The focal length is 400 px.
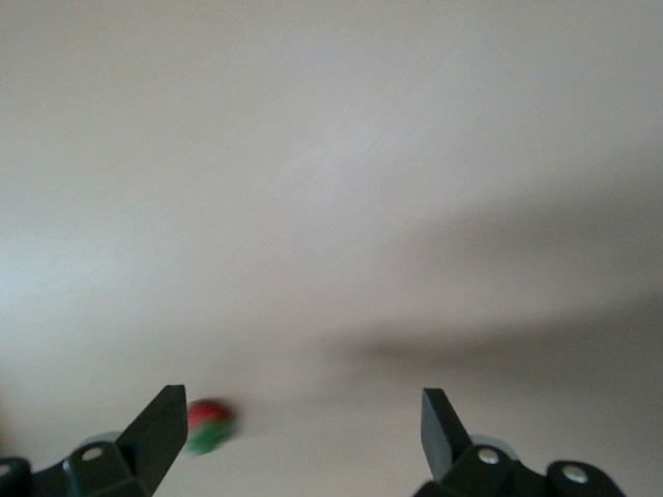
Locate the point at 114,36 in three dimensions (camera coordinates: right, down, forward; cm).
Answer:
(-13.7, -13.4, 24.8)

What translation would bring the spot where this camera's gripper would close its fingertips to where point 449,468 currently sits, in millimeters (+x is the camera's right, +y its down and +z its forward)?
(43, 1, -54)

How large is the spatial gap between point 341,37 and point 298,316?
0.499 feet

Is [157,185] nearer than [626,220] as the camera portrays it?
No

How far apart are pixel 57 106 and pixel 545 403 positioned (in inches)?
13.87

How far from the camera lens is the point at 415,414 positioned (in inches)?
8.70

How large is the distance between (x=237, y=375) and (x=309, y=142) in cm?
15.4

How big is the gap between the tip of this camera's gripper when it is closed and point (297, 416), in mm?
96

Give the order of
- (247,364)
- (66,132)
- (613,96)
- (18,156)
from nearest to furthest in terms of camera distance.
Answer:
(613,96) → (247,364) → (66,132) → (18,156)

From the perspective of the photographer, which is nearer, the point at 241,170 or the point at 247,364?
the point at 241,170

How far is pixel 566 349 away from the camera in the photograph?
0.189 m

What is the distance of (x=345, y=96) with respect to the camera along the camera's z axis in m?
0.205

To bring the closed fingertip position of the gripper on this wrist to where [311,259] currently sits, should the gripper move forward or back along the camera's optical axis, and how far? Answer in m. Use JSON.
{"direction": "forward", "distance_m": 0.063}

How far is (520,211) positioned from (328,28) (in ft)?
0.431

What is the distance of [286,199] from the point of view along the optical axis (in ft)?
0.742

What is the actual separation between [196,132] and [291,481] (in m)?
0.229

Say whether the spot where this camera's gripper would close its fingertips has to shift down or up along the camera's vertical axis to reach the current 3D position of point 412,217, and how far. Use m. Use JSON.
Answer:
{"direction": "up", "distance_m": 0.076}

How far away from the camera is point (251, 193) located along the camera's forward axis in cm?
23.3

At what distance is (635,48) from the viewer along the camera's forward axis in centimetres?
16.2

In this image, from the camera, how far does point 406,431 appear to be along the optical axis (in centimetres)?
22.4

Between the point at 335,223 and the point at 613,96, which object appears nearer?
the point at 613,96

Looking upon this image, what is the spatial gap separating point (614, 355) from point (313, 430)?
167 millimetres

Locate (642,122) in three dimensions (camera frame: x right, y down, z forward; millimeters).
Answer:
(128, -53, 165)

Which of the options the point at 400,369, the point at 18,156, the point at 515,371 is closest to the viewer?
the point at 515,371

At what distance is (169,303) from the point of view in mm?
269

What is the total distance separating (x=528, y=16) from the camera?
6.78 inches

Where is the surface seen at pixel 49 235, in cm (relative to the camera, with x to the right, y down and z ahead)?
(-21.6, -1.1, 30.0)
